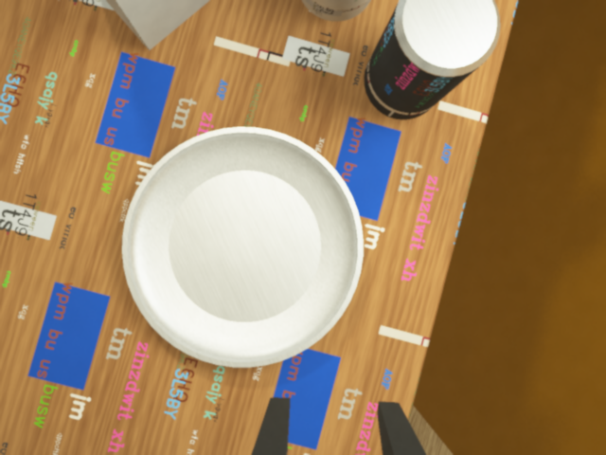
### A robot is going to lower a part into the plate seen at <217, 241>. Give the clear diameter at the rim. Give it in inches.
7.2

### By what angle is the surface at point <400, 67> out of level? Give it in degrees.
90

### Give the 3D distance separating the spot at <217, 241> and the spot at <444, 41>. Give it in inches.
9.0

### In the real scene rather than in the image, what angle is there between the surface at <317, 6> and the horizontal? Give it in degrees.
85

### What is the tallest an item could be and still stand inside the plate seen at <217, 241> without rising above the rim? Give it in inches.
0.6

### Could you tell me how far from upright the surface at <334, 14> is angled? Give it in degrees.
6

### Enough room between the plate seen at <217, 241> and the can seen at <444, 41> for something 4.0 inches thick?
no

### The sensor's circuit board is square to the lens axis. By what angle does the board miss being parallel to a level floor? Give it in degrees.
3

